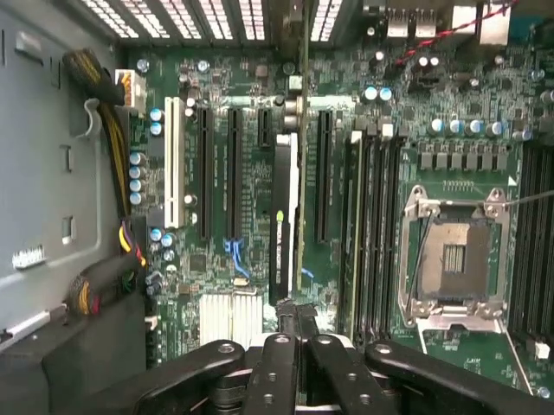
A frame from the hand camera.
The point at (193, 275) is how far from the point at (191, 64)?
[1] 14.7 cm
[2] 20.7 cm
1
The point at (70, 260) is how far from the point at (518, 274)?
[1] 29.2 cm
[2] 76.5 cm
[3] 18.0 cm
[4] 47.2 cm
1
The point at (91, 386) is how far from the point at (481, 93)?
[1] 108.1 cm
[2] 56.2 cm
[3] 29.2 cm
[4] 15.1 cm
3
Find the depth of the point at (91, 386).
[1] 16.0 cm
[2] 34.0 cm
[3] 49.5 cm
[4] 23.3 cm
1
